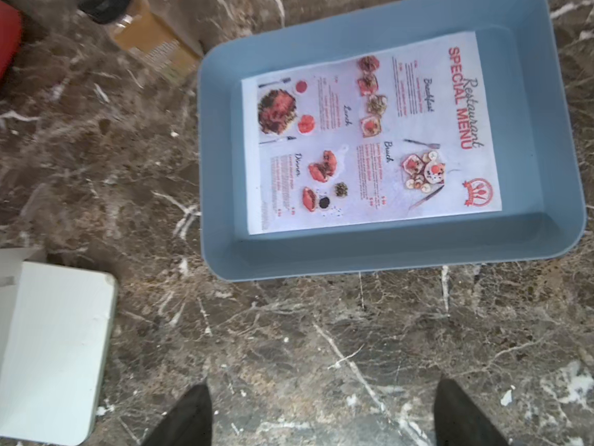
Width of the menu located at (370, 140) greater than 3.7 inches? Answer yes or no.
Yes.
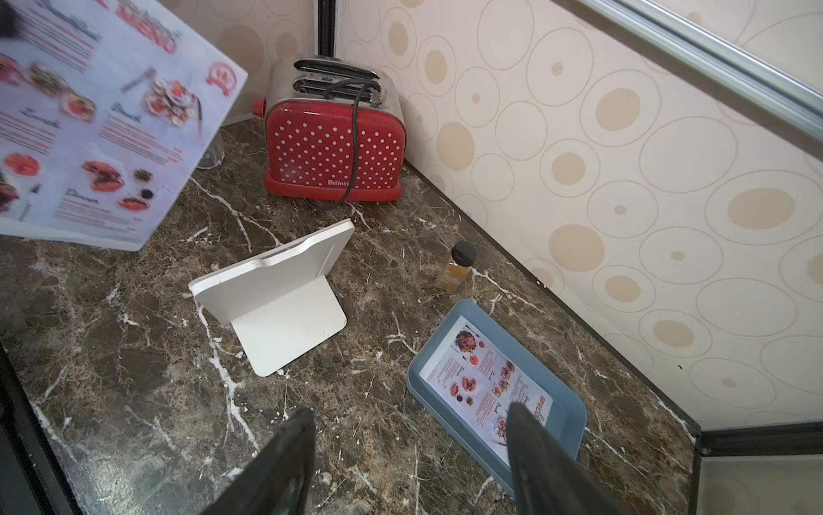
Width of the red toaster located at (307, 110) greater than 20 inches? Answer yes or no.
No.
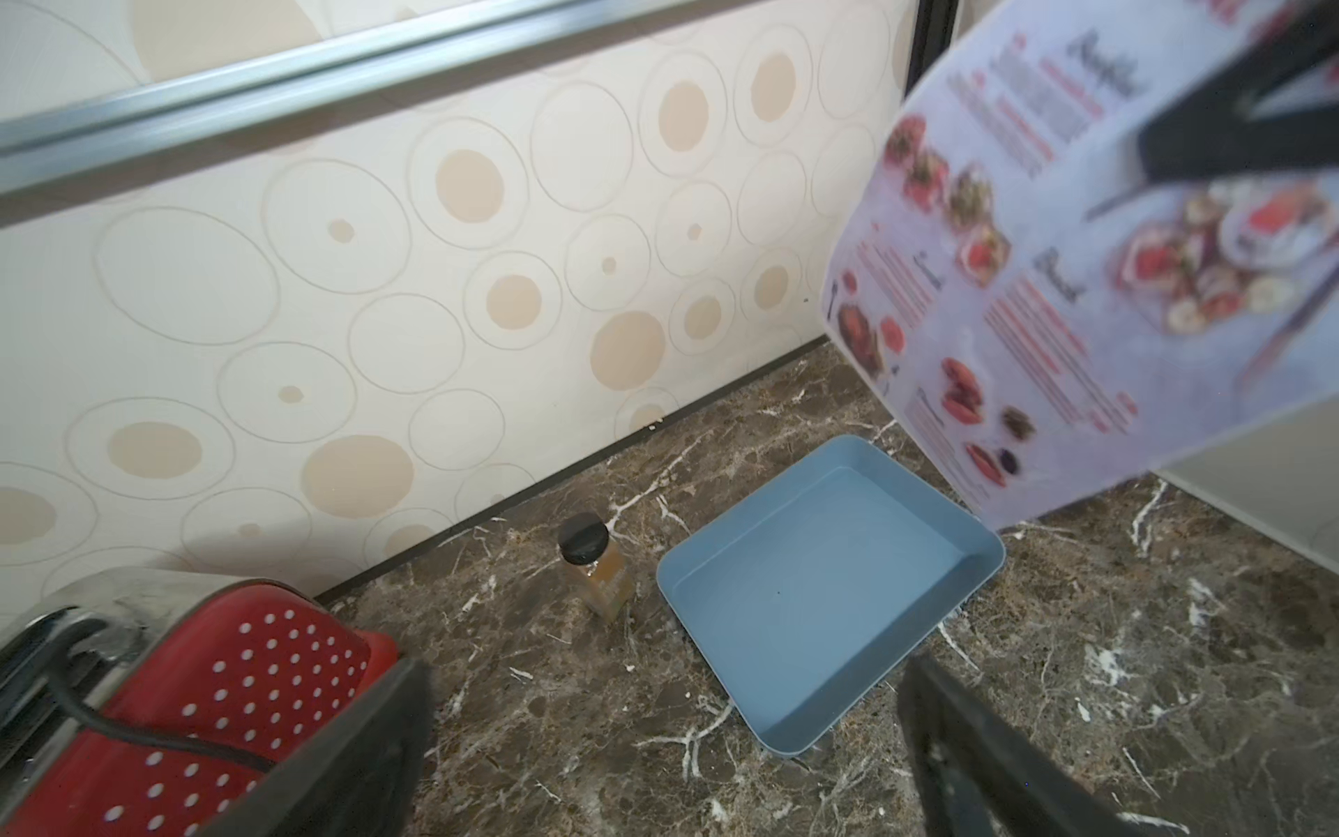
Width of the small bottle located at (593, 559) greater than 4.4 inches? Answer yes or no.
No.
